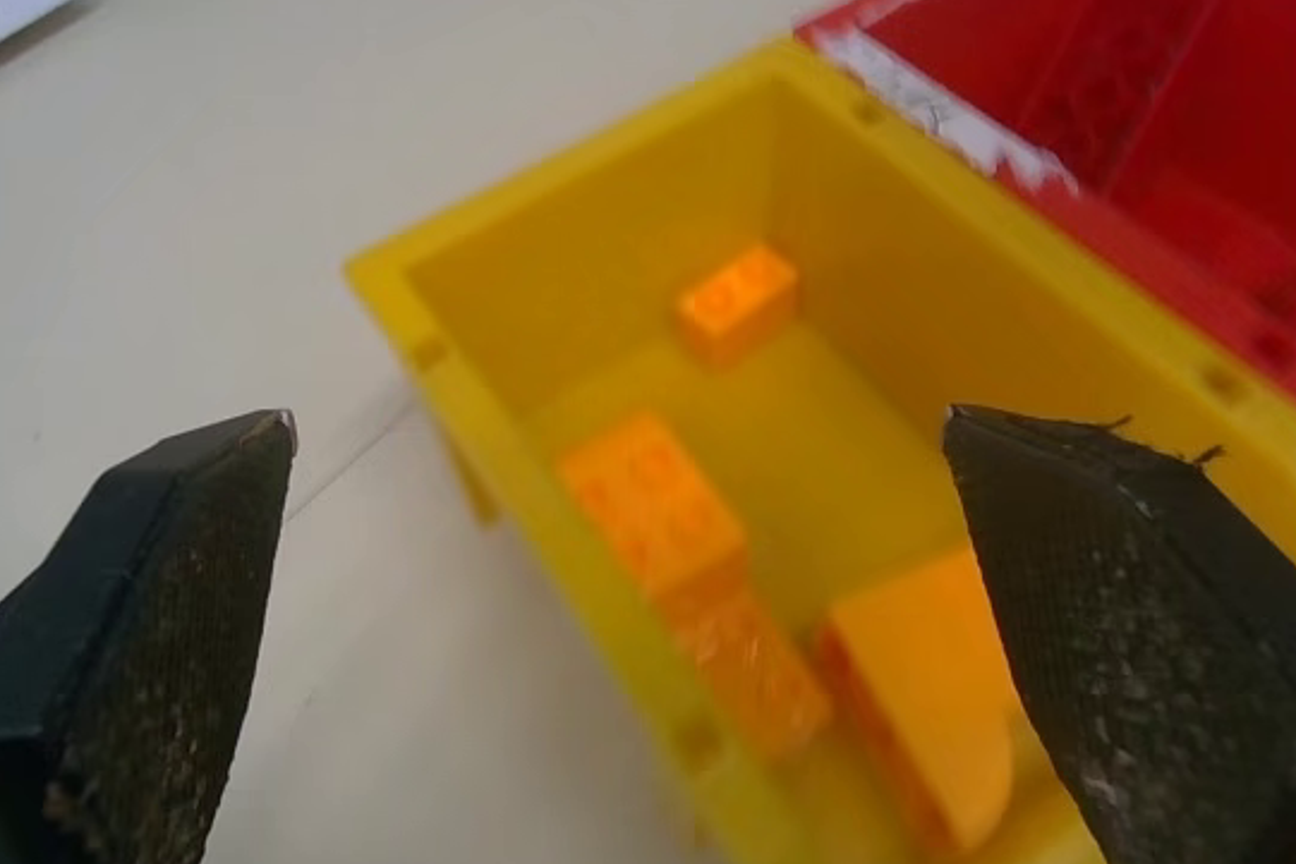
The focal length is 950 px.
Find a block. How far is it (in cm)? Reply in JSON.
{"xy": [729, 312], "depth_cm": 25.4}
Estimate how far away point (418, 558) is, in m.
0.248
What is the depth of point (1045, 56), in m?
0.266
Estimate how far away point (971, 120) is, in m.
0.201
